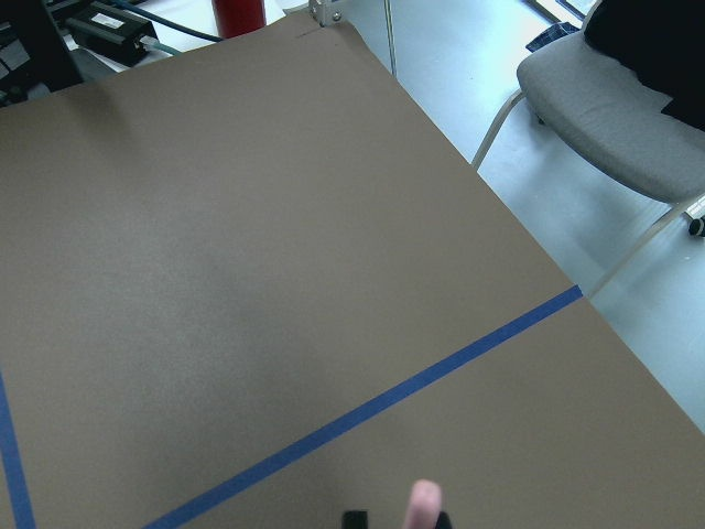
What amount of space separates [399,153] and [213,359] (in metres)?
0.236

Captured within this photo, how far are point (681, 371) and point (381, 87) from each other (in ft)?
3.953

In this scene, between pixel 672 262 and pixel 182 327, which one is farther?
pixel 672 262

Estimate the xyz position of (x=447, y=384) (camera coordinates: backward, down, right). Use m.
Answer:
(-0.345, 0.082, 0.064)

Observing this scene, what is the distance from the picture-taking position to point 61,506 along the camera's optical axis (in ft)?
0.987

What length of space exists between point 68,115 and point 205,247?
0.202 metres

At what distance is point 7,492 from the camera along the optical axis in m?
0.304

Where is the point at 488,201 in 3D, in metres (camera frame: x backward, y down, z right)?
(-0.426, -0.052, 0.113)

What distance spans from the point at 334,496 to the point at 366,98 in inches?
13.67

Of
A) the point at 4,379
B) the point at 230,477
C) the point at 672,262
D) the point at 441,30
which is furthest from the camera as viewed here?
the point at 441,30

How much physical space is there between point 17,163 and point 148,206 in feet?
0.419

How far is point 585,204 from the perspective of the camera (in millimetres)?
1530

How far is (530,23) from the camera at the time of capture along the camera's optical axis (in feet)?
6.484

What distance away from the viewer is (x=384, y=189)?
430mm

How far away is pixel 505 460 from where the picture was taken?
321 mm

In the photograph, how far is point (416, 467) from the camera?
1.041 feet

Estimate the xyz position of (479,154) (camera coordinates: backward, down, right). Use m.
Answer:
(-1.362, -0.289, 0.336)

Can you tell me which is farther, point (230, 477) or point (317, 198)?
point (317, 198)

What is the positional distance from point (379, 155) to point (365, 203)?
0.177 feet

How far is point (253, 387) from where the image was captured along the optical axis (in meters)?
0.341

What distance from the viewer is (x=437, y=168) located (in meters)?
0.443

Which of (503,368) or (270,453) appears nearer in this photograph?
(270,453)

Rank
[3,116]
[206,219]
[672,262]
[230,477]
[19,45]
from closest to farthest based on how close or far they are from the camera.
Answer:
[230,477], [206,219], [3,116], [19,45], [672,262]
